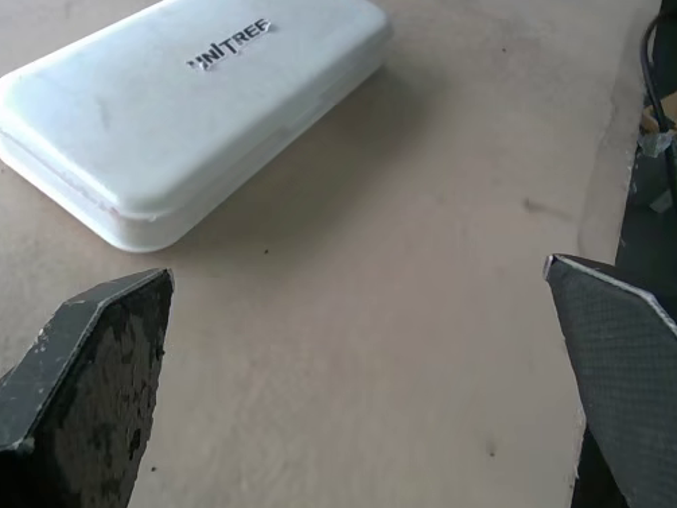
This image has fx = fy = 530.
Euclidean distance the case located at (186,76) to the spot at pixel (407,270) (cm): 11.8
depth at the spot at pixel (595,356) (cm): 8.6
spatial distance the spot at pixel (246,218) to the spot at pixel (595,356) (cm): 14.8
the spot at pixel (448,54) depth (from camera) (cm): 32.1
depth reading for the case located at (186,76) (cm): 21.0
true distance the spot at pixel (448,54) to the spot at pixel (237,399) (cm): 24.7
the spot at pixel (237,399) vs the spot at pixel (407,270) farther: spot at pixel (407,270)
